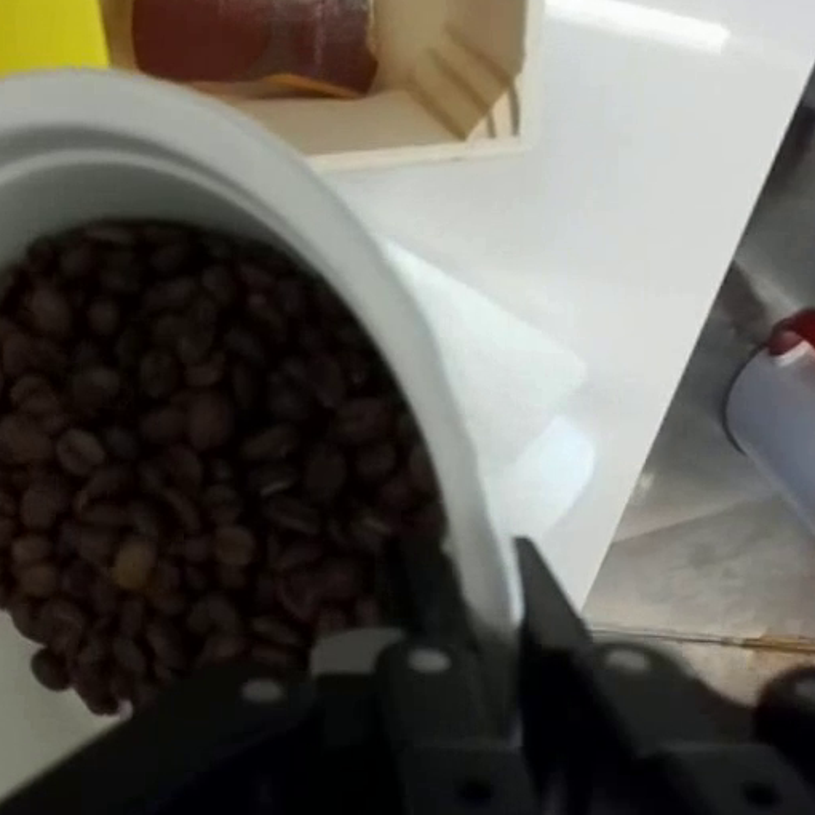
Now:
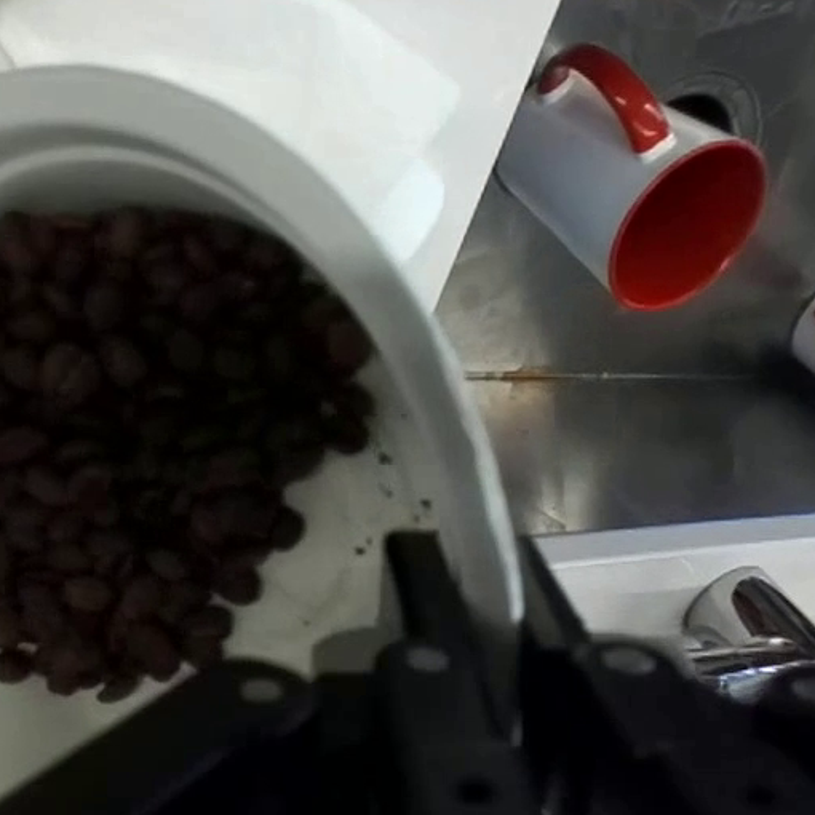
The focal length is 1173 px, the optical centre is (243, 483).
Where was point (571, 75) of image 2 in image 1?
[800, 340]
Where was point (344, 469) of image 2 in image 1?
hidden
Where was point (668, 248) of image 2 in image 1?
out of view
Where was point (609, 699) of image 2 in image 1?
on the gripper
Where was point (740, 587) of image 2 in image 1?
out of view
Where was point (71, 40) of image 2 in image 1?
hidden
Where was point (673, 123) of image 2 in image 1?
out of view
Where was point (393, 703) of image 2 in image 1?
on the gripper
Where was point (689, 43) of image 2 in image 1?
out of view
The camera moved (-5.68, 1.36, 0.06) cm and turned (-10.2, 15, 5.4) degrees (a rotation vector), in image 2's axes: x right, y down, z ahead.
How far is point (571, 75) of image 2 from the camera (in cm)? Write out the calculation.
Same point in image 1: (800, 340)
Lens distortion: small
Without the rotation = (800, 340) rotated by (10.2, -15, -5.4) degrees = (448, 105)
Parallax in x = 448 - 571 = -123 px
Pixels from centre = 448 - 243 = 205 px
Depth = (focal length * move right - pixels from centre * move ahead) / parallax = (1173 * (-5.68) - 205 * 0.06) / (-123) = (-6662.64 - 12.3) / (-123) = -6674.94 / (-123) = 54.3 cm
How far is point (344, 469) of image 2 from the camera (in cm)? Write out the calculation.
Same point in image 1: hidden, so can't triangulate
Estimated depth: about 18.9 cm
